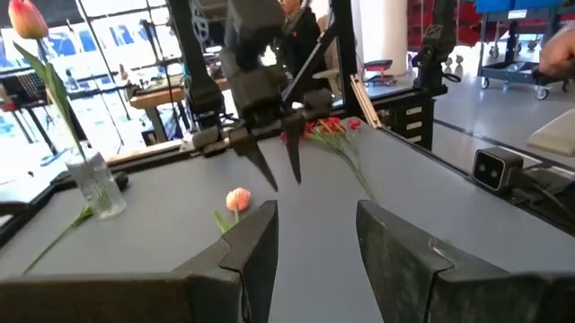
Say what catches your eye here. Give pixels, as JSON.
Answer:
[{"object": "clear vase", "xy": [97, 183]}]

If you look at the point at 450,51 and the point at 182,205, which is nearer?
the point at 182,205

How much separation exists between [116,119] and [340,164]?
12.774 ft

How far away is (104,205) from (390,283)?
54.7 cm

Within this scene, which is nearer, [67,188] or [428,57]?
[67,188]

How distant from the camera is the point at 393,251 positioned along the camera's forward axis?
75mm

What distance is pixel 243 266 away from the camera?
60mm

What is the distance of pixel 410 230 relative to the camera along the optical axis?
79mm

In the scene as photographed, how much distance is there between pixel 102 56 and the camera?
3.659m

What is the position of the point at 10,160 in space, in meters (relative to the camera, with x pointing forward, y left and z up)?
(3.571, 3.472, 0.052)

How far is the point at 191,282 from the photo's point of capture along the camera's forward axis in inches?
1.43

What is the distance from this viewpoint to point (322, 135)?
0.639 meters

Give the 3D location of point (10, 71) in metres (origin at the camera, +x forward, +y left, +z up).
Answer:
(3.196, 3.102, 1.031)

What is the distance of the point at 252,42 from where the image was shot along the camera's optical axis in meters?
0.324

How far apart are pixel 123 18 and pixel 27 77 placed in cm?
126.1

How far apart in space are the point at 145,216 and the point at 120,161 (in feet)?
1.027

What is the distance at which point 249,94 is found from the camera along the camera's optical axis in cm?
32.1

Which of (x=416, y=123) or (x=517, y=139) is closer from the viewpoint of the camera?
(x=416, y=123)
